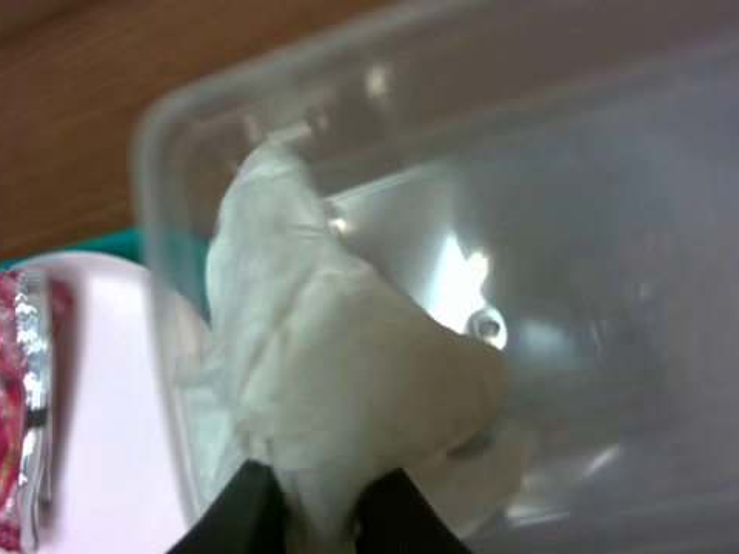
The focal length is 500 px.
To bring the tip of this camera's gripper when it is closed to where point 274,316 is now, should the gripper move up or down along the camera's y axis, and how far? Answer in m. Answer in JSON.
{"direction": "up", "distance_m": 0.026}

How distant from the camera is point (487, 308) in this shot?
0.746 ft

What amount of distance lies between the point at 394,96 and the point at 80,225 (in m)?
0.189

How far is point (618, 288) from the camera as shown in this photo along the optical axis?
22.2 cm

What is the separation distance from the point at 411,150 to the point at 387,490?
0.188 meters

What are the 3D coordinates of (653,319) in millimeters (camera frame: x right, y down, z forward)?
(117, 17, 218)

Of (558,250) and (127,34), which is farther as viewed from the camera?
(127,34)

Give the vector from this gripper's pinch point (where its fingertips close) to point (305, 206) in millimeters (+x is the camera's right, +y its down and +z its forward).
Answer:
(-5, -51, 24)

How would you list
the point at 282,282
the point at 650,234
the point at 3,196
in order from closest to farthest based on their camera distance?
the point at 282,282
the point at 650,234
the point at 3,196

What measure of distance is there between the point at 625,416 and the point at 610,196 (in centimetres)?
9.3

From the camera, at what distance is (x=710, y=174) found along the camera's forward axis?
0.225m

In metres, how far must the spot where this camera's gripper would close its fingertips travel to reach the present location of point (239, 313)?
0.036

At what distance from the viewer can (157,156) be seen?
0.149 metres

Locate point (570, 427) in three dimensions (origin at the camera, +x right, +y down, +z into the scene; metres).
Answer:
(0.083, 0.062, 0.217)

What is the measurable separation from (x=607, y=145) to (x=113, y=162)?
253 millimetres

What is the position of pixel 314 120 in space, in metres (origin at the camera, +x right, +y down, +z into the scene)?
(-0.021, -0.058, 0.185)

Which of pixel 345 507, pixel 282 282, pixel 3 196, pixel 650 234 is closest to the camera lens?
pixel 345 507

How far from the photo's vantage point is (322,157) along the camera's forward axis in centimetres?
22.3

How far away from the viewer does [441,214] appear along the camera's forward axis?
23.5 cm

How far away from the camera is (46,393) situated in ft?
0.738

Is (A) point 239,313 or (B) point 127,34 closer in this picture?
(A) point 239,313

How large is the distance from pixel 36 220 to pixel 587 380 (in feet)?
0.974

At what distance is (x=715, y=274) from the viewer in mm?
218

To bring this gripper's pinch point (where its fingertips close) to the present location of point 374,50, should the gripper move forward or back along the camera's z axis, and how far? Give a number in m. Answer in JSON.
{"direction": "forward", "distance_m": 0.060}

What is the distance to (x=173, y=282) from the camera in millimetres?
143

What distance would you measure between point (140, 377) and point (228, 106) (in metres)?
0.149

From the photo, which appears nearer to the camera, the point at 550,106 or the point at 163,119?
the point at 163,119
